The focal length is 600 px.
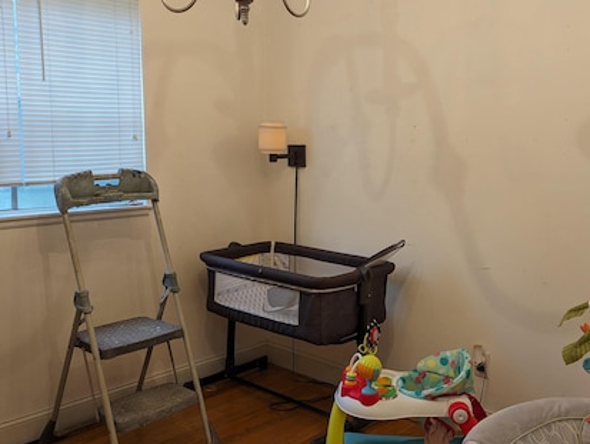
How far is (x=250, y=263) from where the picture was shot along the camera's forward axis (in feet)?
10.1

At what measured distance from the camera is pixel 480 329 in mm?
2715

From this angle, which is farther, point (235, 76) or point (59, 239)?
point (235, 76)

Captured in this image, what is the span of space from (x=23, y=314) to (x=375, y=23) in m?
2.15

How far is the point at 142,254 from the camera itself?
3.15 m

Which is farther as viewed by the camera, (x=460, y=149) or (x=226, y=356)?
(x=226, y=356)

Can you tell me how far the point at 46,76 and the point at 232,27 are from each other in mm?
1073

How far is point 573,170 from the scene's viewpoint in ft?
7.67

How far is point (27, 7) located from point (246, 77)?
3.95 ft

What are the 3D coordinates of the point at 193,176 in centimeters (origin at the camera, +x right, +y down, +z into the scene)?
(-55, -25, 331)

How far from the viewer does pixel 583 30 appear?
2258 millimetres

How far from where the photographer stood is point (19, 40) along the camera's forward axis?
2.66 metres

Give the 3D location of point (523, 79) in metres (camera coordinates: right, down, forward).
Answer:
(0.97, -0.61, 2.44)

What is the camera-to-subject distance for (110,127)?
9.82 feet

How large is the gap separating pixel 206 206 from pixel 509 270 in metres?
1.68

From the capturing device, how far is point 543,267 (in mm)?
2471

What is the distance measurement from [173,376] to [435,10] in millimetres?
2338

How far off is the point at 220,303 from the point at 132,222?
0.61m

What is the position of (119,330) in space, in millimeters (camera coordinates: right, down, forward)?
(-778, 482, 2765)

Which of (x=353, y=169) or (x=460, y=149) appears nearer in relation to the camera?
(x=460, y=149)

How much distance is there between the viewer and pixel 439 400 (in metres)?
2.29
